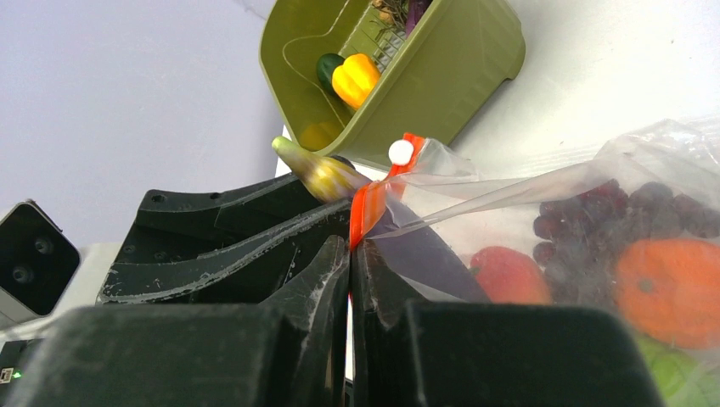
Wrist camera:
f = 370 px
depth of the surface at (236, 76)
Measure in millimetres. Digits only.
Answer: 834
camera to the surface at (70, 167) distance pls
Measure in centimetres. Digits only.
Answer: 64.9
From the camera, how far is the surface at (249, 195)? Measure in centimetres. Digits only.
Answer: 20.6
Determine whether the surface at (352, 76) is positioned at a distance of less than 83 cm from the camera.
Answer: yes
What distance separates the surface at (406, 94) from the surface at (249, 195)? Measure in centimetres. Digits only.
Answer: 21.3
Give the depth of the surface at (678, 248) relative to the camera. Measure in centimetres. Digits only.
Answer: 28.4
